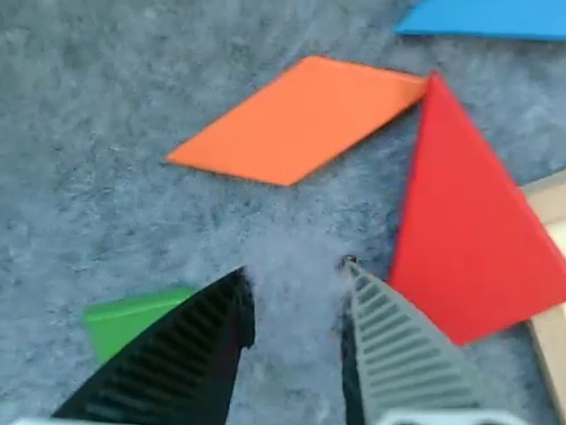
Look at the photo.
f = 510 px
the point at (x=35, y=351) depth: 17.1 centimeters
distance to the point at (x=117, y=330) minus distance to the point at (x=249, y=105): 2.5 centimeters
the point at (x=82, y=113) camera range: 14.4 centimeters
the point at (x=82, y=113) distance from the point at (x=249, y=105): 5.0 centimeters
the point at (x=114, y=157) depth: 14.7 centimeters
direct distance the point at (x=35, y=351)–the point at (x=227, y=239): 7.8 centimeters
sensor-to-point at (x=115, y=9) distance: 13.4 centimeters
